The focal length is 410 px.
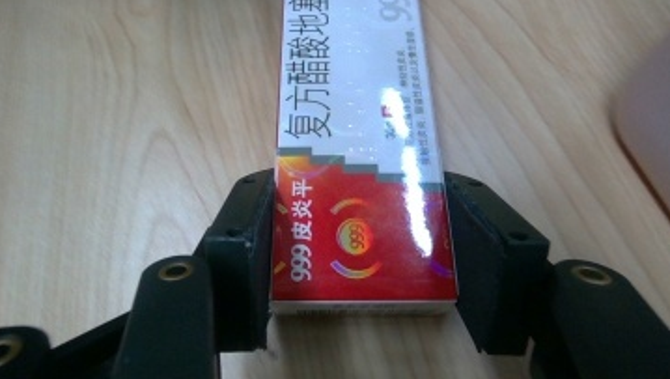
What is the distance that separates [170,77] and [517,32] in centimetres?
12.0

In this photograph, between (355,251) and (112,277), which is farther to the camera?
(112,277)

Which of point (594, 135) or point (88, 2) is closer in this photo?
point (594, 135)

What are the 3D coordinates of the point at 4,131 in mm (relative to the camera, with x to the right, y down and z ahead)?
(-107, -19, 125)

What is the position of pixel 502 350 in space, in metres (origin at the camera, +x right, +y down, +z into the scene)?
(0.031, 0.029, 0.076)

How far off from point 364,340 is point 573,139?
0.286 feet

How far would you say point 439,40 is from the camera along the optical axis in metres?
0.141

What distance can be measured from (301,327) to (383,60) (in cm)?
7.0

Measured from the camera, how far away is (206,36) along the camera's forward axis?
0.141 meters

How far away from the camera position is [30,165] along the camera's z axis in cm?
12.1

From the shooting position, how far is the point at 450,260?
0.084 m

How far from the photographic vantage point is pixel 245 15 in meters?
0.145

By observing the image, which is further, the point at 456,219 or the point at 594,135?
the point at 594,135

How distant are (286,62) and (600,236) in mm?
97

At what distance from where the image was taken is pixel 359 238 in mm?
84

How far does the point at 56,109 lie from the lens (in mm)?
129

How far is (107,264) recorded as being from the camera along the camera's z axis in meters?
0.109

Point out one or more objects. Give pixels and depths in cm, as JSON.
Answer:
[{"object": "carton", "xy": [355, 131], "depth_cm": 9.3}]
